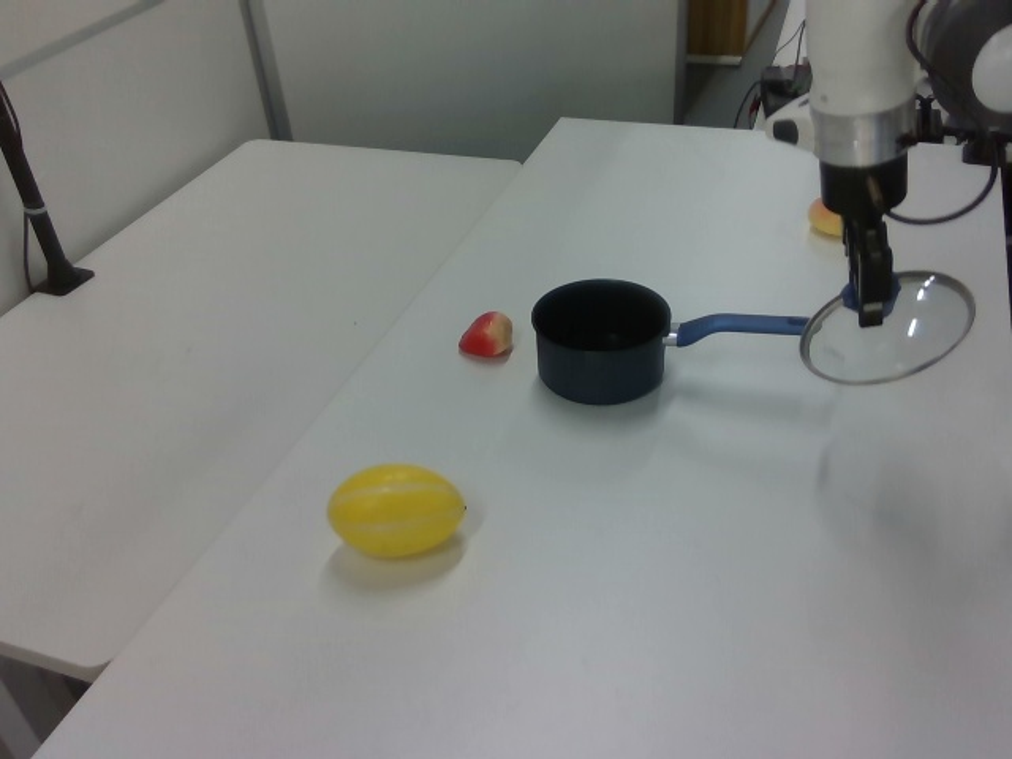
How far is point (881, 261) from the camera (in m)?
0.864
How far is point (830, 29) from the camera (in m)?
0.775
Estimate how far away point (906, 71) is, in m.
0.801
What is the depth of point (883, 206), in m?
0.865
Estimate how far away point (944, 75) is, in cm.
71.4
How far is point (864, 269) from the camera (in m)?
0.873
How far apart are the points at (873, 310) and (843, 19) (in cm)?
28.6
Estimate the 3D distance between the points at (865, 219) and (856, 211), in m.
0.012
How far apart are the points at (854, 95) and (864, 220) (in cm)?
12.3
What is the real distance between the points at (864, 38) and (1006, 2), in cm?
11.2
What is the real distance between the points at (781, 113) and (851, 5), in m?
0.145
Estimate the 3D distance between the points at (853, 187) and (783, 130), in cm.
8.6
